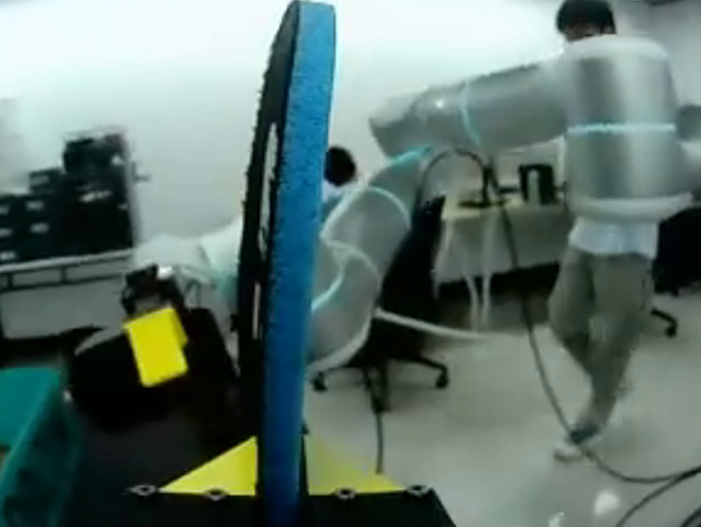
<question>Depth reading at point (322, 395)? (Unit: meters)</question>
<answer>2.50 m</answer>
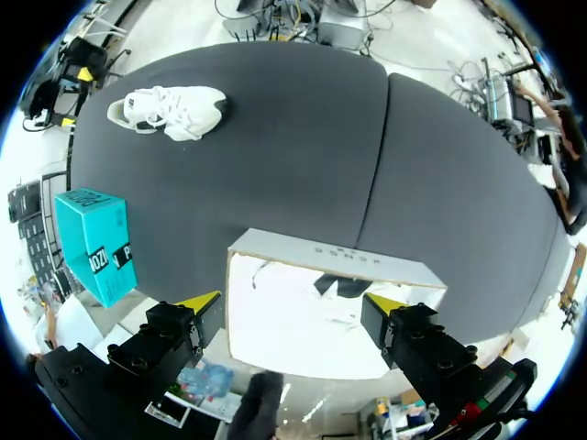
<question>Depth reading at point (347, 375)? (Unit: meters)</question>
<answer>0.34 m</answer>
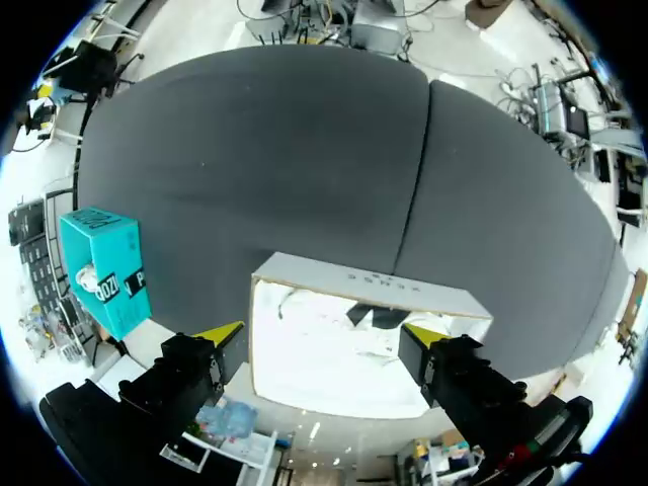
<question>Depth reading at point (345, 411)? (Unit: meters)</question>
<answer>0.34 m</answer>
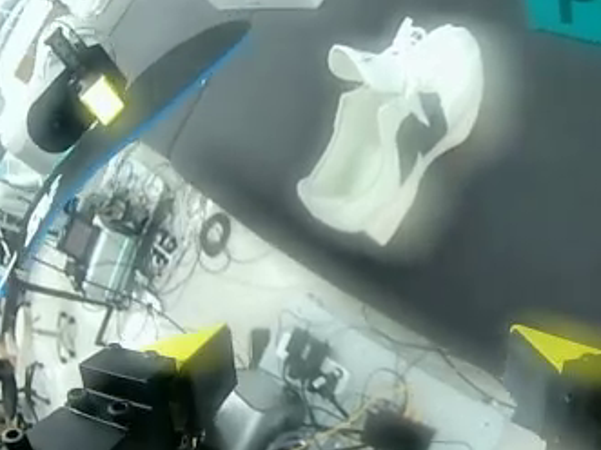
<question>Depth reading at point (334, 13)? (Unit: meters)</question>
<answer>0.60 m</answer>
